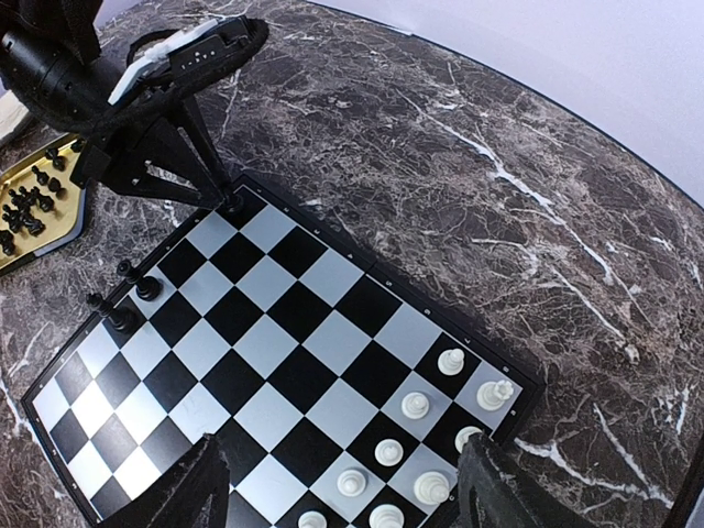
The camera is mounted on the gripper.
side shift to align with the gold tray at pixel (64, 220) (mm; use signs: + is right): -292
side shift to align with the board at pixel (284, 345) (mm; count right as positive): -37
end effector to the gold tray axial (mm): 245
the board at pixel (284, 345) approach depth from the fingertips (mm): 125
